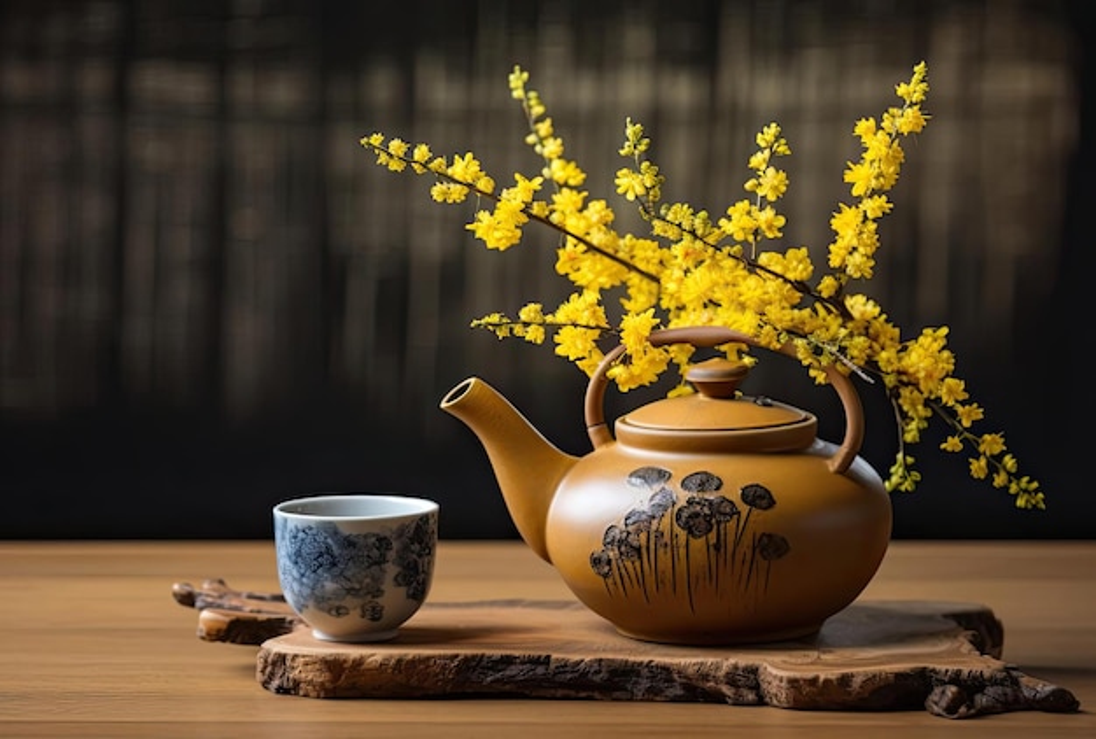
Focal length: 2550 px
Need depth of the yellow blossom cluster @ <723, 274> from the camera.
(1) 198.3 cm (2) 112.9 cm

(2)

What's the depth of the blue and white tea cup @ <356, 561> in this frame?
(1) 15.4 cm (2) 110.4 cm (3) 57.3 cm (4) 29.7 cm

(2)

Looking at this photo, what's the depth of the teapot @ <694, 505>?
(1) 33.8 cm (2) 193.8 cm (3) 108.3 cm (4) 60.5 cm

(3)

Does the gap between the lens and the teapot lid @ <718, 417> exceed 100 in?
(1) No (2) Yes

(1)

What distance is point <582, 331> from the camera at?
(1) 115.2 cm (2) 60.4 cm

(1)

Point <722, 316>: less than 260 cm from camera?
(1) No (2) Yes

(2)

